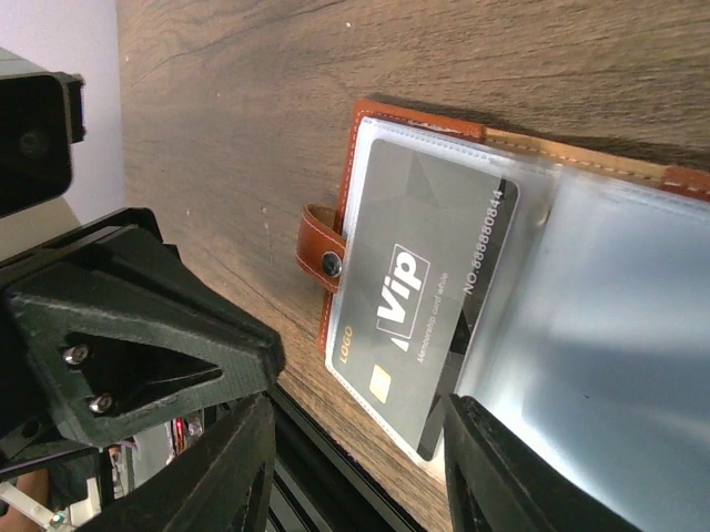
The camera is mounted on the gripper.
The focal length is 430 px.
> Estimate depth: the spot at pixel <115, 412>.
approx. 14.8 centimetres
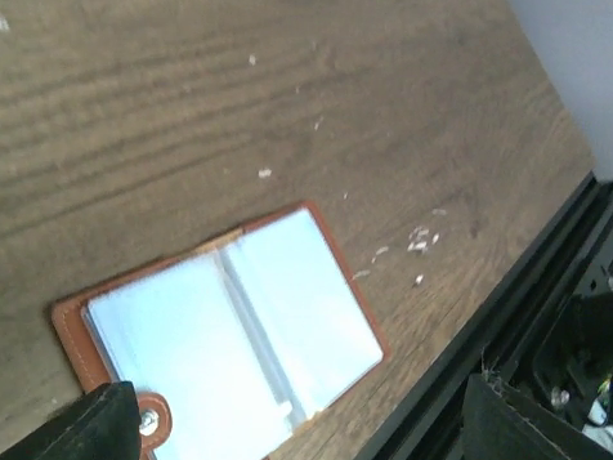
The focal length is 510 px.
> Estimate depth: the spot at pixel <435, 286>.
approx. 35.3 centimetres
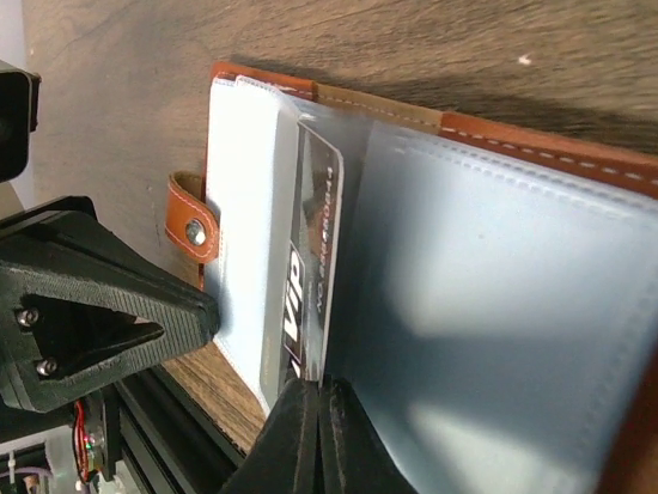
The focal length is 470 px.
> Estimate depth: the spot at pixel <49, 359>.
approx. 16.6 centimetres
